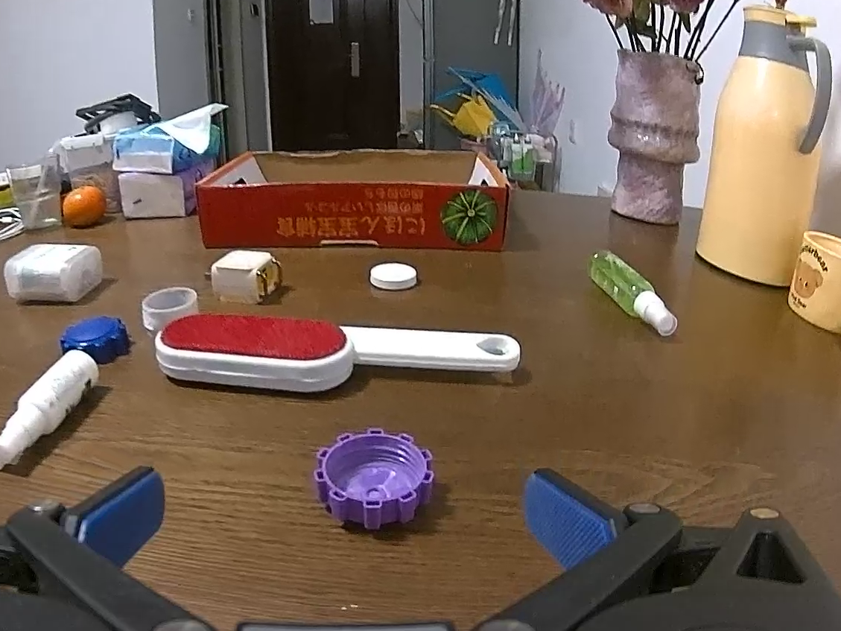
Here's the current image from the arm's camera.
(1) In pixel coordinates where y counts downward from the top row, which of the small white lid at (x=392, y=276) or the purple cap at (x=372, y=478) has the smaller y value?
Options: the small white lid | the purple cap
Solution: the small white lid
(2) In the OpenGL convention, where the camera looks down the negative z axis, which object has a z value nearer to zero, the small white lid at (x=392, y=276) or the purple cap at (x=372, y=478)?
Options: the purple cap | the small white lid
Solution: the purple cap
